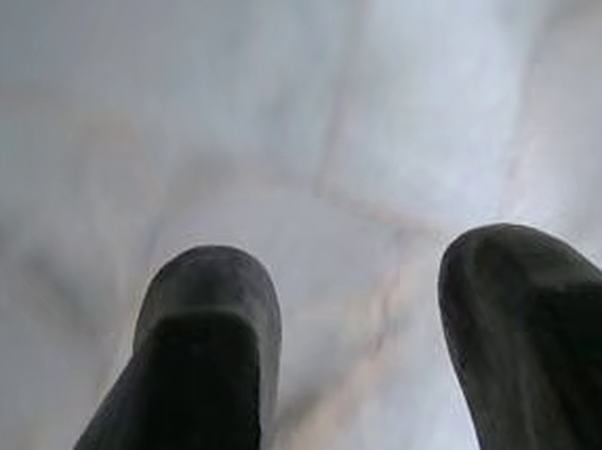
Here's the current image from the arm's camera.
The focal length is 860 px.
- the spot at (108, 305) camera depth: 65.7 centimeters.
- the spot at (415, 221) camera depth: 68.2 centimeters.
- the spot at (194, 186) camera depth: 68.5 centimeters.
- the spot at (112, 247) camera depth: 67.1 centimeters.
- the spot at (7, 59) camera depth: 74.9 centimeters.
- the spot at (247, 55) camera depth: 71.7 centimeters.
